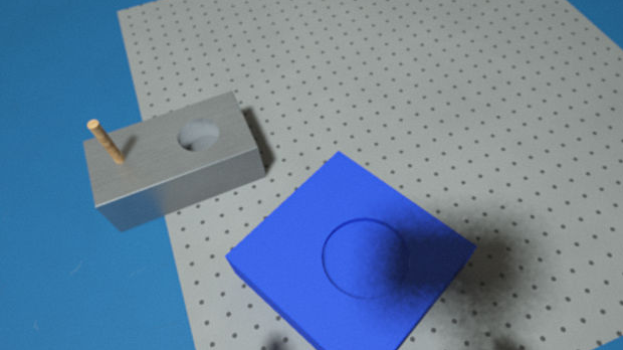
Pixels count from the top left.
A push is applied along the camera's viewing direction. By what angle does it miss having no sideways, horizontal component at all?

34°.

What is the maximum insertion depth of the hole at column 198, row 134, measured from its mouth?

0.5 inches.

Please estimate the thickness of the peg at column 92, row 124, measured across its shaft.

0.2 inches.

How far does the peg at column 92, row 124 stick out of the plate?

1.1 inches.

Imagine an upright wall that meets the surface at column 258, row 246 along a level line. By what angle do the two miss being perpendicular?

0°.

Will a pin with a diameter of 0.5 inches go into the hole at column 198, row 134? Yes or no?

Yes.

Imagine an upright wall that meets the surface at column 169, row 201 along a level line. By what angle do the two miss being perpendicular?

90°.

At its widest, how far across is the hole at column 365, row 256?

1.5 inches.

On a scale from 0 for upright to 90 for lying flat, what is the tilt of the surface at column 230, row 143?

90°.

